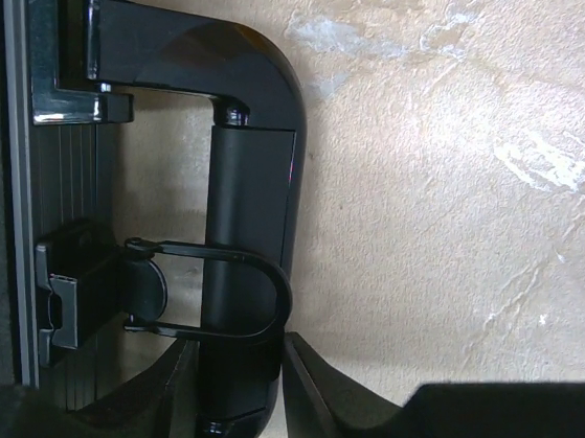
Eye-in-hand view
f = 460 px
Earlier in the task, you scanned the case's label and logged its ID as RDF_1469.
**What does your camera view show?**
Your dark gripper fingers are beside the glossy black handle of a black case, with a black loop lying across the handle and a scuffed beige surface beneath.

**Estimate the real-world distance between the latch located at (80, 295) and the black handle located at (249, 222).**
Approximately 47 millimeters.

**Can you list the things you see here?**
A black case with a handle, a black loop, gripper fingers, a pale surface

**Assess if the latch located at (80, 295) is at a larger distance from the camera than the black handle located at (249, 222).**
Nope.

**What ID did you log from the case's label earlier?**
The ID you logged was RDF_1469.

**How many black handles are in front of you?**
One

